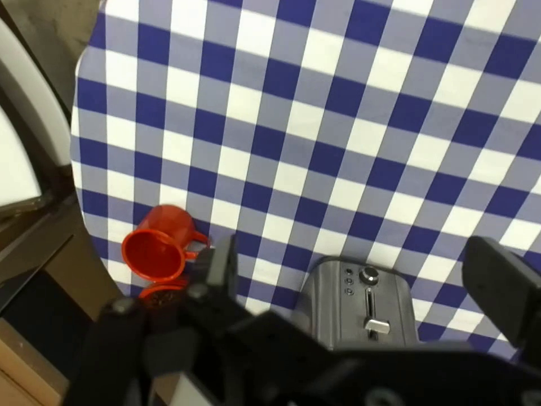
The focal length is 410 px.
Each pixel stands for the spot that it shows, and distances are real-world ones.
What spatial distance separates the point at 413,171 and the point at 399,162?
0.02m

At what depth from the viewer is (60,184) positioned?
1135mm

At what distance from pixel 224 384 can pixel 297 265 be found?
55.4 cm

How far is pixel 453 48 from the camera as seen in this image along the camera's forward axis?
0.47m

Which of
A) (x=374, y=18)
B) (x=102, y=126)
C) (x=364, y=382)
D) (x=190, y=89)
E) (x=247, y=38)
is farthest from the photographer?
(x=102, y=126)

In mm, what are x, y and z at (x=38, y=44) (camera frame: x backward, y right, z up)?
(-1551, -866, 592)

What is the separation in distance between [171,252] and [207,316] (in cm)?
55.9

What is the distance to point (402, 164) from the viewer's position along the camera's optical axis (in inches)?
21.38

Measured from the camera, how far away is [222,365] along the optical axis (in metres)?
0.10

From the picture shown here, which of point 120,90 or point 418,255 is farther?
point 418,255

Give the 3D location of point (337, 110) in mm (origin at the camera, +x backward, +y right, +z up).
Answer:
(-522, 85, 116)

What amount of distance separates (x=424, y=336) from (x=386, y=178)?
11.88 inches

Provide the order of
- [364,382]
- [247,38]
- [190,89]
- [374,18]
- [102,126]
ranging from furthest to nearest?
[102,126]
[190,89]
[247,38]
[374,18]
[364,382]

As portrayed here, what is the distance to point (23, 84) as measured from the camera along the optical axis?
42.15 inches

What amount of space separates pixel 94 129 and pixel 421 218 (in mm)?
479

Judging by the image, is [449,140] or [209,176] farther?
[209,176]

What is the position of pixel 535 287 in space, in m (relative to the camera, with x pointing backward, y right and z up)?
(-0.124, 0.080, -0.025)

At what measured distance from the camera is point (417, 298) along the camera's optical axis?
0.65 m

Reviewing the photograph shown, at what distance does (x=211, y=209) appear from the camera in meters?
0.63

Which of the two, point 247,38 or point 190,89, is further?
point 190,89

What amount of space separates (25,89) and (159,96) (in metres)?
0.73

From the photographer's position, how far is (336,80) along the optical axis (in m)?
0.50

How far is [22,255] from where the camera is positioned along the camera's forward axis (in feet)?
3.86
